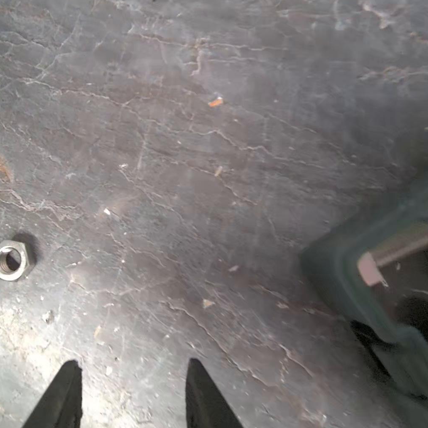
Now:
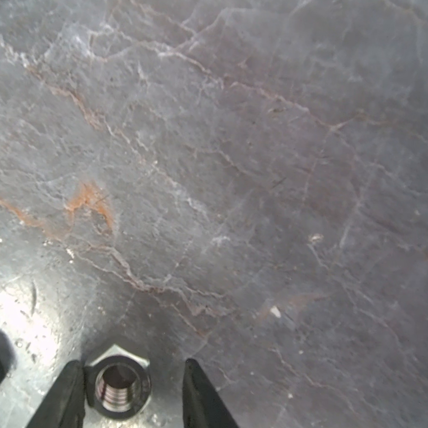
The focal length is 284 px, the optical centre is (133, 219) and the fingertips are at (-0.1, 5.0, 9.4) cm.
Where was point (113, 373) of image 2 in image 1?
[10, 258]
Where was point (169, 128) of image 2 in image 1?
[35, 119]
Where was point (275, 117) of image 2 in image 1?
[91, 104]
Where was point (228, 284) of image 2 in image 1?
[77, 200]
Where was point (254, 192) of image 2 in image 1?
[85, 146]
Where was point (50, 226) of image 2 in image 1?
out of view
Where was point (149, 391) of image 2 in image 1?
[35, 265]
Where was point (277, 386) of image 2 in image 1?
[114, 256]
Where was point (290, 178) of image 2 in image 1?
[104, 135]
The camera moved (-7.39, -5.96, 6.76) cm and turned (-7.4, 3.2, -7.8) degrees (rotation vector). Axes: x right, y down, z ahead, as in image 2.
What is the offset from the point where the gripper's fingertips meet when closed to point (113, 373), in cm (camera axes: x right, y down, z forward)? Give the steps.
Match in image 1: (10, 258)
Lens distortion: small
Without the rotation = (10, 258) rotated by (7.4, -3.2, 7.8) degrees = (-10, 203)
Disparity in y = 203 - 373 = -170 px
Pixels from centre = 203 - 219 = -16 px
Depth = (focal length * move down - pixels from centre * move ahead) / disparity = (284 * (-5.96) - (-16) * 6.76) / (-170) = (-1692.64 - (-108.16)) / (-170) = -1584.48 / (-170) = 9.3 cm
Right of the camera: about -0.7 cm
Down from the camera: about 4.7 cm
Offset = (right, down, depth) - fingertips = (-0.7, 4.7, 9.3) - (-0.1, 5.0, 9.4) = (-0.6, -0.3, -0.1) cm
Between the fingers? yes
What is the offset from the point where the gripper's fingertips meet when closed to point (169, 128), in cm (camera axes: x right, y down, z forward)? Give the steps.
Match in image 1: (35, 119)
Lens distortion: small
Without the rotation = (35, 119) rotated by (7.4, -3.2, 7.8) degrees = (29, 58)
Disparity in x = 29 - 169 = -140 px
Pixels from centre = 29 - 133 = -104 px
Depth = (focal length * move right - pixels from centre * move ahead) / disparity = (284 * (-7.39) - (-104) * 6.76) / (-140) = (-2098.76 - (-703.04)) / (-140) = -1395.72 / (-140) = 10.0 cm
Right of the camera: about 1.3 cm
Down from the camera: about -3.0 cm
Offset = (right, down, depth) - fingertips = (1.3, -3.0, 10.0) - (-0.1, 5.0, 9.4) = (1.4, -8.0, 0.6) cm
Between the fingers? no
